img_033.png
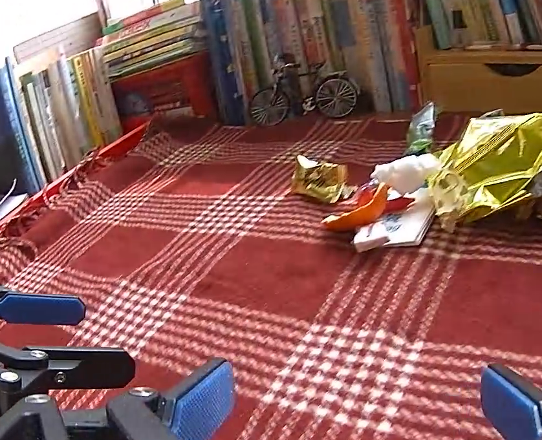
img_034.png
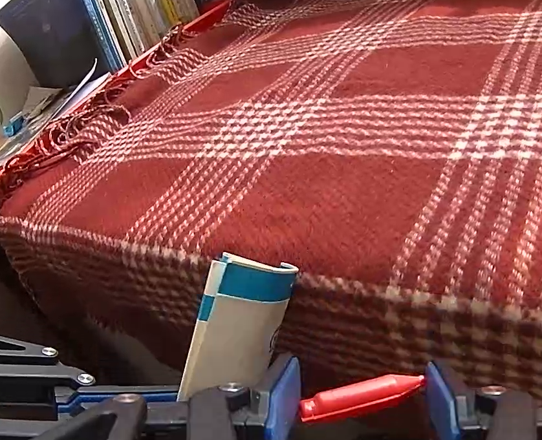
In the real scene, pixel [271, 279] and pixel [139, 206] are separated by 0.201 m, point to point.
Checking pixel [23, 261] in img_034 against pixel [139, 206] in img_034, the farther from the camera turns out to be pixel [23, 261] in img_034.
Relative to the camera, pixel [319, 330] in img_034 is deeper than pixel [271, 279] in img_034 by 0.051 m.
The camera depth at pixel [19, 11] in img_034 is 0.674 m.
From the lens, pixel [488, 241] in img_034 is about 0.183 m away.
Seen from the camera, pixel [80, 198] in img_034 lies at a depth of 0.423 m.
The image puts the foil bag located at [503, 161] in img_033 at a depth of 0.365 m.
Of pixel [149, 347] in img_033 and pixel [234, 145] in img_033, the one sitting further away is pixel [234, 145] in img_033.
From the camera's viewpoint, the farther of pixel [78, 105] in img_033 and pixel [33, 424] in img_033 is pixel [78, 105] in img_033.
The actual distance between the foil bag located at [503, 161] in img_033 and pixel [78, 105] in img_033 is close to 0.727 m.
